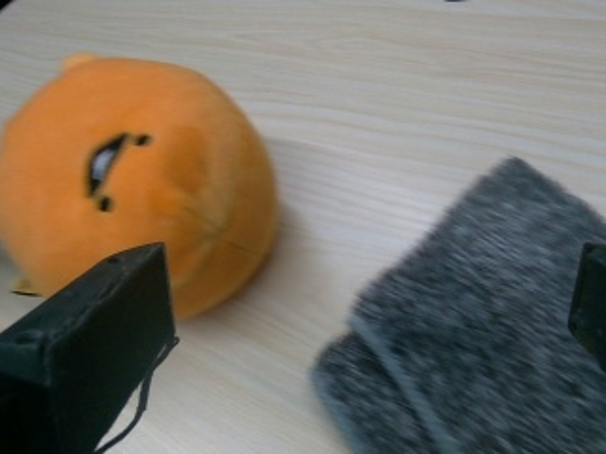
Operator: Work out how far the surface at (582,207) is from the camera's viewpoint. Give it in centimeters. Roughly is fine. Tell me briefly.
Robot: About 17 cm from the camera.
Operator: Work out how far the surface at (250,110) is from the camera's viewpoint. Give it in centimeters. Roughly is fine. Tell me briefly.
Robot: About 30 cm from the camera.
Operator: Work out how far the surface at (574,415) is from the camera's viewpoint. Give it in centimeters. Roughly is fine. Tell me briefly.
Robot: About 13 cm from the camera.
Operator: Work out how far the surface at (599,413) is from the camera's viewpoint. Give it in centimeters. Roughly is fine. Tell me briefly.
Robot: About 13 cm from the camera.
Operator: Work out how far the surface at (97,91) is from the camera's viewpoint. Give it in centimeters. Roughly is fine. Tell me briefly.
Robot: About 19 cm from the camera.
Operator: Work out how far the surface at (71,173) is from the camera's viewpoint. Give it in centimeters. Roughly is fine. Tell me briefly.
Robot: About 17 cm from the camera.
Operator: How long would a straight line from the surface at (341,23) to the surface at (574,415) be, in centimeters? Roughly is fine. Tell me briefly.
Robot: 31 cm
